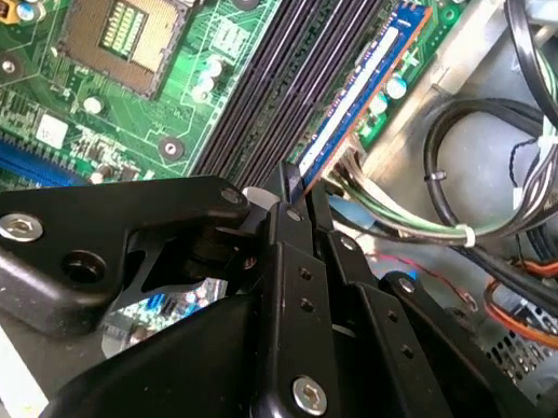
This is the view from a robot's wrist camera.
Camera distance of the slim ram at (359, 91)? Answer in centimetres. 14.1 cm
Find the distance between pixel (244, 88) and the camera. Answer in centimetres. 18.3 cm
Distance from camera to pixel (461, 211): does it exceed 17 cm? yep
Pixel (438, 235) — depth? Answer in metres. 0.161 m
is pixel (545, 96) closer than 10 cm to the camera nope
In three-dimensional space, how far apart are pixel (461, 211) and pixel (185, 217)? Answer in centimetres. 18.0 cm
